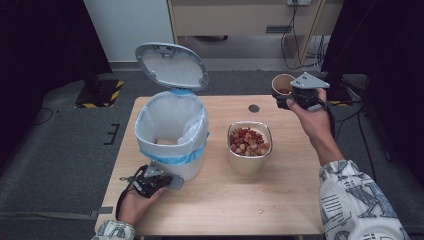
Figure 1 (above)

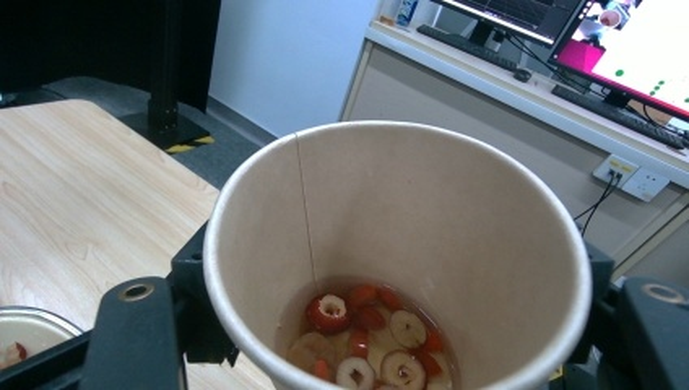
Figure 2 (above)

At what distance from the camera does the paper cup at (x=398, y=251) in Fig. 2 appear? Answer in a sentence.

I'd estimate 12.7 cm.

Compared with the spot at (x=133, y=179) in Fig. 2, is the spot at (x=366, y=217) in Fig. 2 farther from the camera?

No.

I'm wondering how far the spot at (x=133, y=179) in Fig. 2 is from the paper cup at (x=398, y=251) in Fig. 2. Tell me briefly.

Straight line: 46.1 cm.

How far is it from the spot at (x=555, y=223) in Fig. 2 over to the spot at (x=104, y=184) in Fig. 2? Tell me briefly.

approx 51.5 cm

